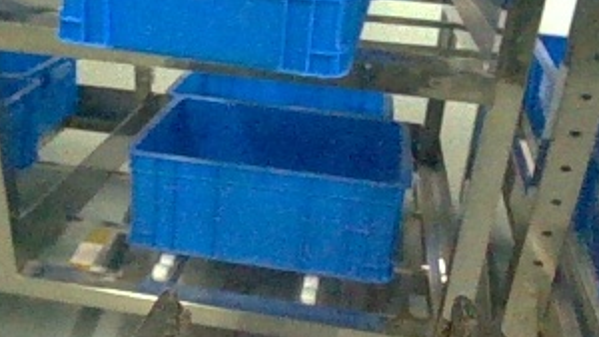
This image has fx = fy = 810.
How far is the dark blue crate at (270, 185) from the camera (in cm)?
120.3
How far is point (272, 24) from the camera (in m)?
0.81
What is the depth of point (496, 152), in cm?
94.0
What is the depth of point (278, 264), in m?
1.25
